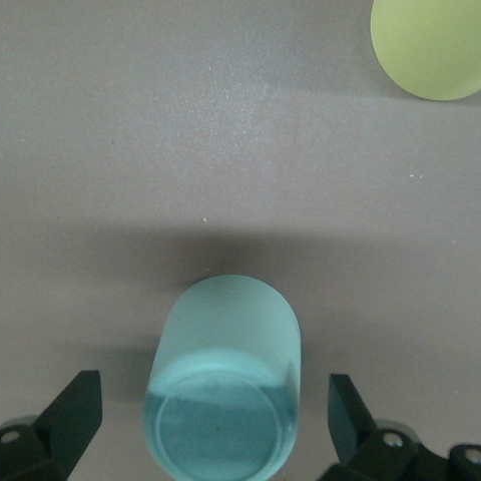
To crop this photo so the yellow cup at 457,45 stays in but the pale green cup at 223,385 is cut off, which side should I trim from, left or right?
left
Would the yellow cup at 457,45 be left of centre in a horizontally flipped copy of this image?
yes
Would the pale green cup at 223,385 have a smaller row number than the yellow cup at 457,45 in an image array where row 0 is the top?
no
